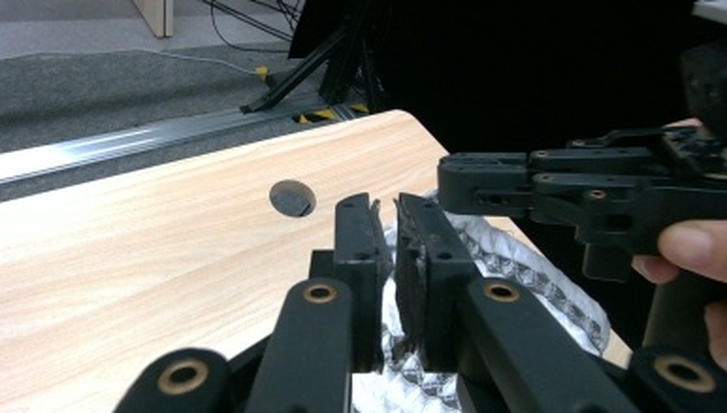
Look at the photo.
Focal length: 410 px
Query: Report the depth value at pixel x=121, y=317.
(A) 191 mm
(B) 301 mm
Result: B
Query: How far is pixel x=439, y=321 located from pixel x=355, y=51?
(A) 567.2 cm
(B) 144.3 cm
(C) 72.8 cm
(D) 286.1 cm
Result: B
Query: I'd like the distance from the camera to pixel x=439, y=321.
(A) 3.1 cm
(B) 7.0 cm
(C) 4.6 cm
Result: B
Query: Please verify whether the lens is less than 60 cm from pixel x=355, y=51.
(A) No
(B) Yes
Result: A
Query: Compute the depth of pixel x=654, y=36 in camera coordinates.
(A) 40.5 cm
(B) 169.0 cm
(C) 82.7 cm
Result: C
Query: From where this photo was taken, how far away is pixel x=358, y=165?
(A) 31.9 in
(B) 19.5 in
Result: B
